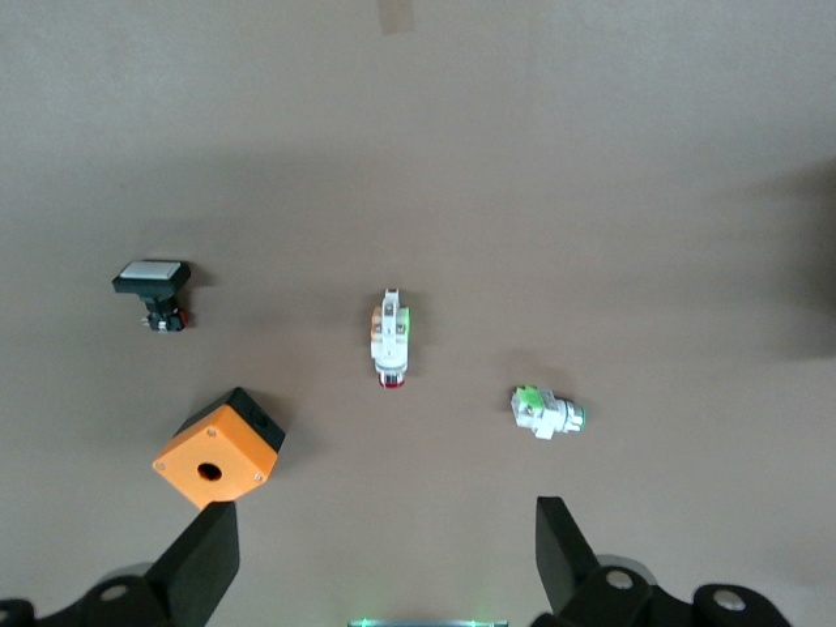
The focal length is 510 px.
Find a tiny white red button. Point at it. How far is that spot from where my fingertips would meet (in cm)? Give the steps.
Where the fingertips would meet: pixel (390, 510), depth ≈ 16.4 cm
Tiny white red button: pixel (391, 342), depth ≈ 41.7 cm
Forward = object depth − fingertip depth = 41.7 − 16.4 = 25.3 cm
Right of the fingertips ≈ -1.5 cm
Down from the fingertips ≈ -4.3 cm
Distance = √(forward² + right² + down²) = √(25.3² + (-1.5)² + (-4.3)²) = 25.7 cm
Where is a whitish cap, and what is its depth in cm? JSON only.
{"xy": [149, 269], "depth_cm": 41.2}
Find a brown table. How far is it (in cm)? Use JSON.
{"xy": [627, 195], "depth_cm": 39.7}
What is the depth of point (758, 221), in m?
0.402
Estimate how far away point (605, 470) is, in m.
0.512
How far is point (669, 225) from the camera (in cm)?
40.6
